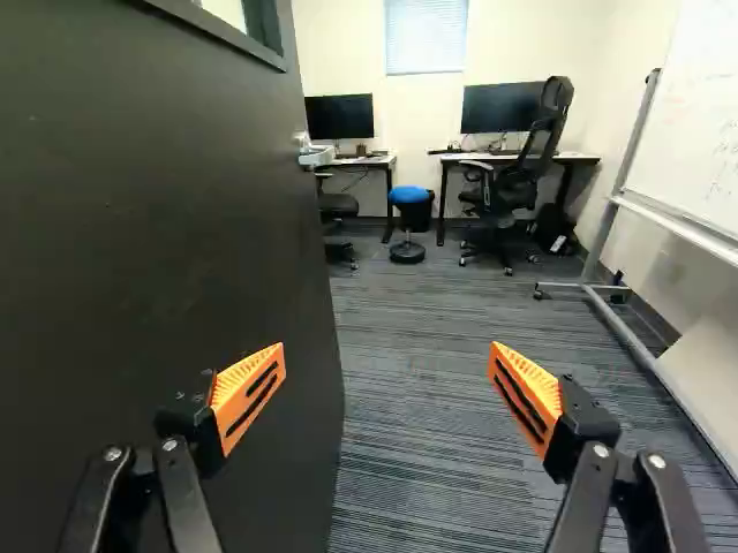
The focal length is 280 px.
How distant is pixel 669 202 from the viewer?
3.738 ft

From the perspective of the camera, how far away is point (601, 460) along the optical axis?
9.9 cm

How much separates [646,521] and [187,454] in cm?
16.5

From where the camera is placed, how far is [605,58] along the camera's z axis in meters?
2.15

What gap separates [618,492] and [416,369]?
1.32m

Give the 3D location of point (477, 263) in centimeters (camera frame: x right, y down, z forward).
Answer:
(86.8, -23.1, 238.2)

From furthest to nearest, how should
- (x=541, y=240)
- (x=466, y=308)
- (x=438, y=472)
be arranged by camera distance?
(x=541, y=240), (x=466, y=308), (x=438, y=472)

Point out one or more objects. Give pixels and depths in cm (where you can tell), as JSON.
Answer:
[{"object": "blue stool", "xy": [409, 195], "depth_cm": 209.5}, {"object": "office chair", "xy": [506, 174], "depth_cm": 189.7}, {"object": "dark door", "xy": [173, 230]}]

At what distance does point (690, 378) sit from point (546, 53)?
2.71m

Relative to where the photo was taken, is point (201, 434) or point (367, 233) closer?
point (201, 434)

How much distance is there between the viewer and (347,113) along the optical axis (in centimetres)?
257.8

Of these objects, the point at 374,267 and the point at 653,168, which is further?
the point at 374,267

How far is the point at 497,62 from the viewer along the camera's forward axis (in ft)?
7.91

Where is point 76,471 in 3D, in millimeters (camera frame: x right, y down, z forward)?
(-218, 132, 190)

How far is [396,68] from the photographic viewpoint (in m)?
2.58

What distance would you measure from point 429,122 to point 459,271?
159.8 cm

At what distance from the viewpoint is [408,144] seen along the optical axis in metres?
2.86

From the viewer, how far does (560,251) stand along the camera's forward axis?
2483 millimetres
